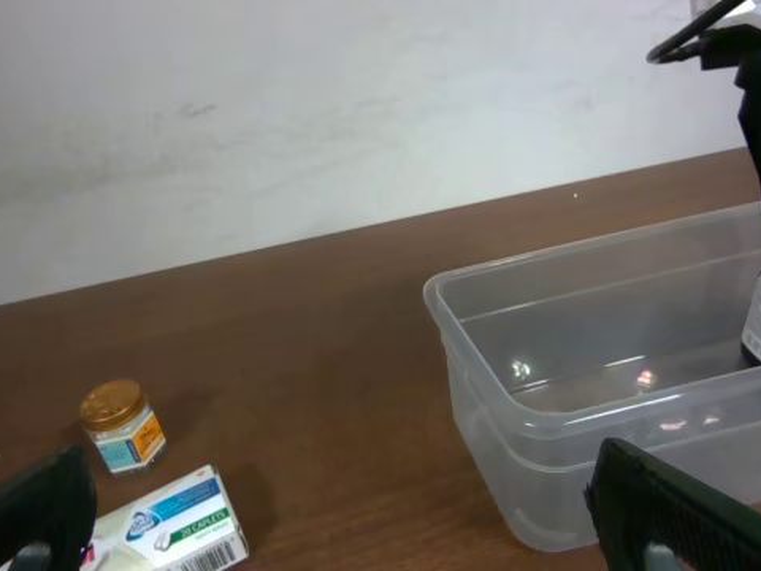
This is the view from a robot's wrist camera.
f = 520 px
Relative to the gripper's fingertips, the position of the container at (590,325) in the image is higher.
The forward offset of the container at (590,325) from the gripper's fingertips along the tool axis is 219 millimetres.
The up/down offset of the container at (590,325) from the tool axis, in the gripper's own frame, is 98 millimetres down.
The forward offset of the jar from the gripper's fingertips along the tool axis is 175 millimetres.
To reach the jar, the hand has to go left.
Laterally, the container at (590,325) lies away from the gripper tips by 158 millimetres right.
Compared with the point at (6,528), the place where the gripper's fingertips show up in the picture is higher.
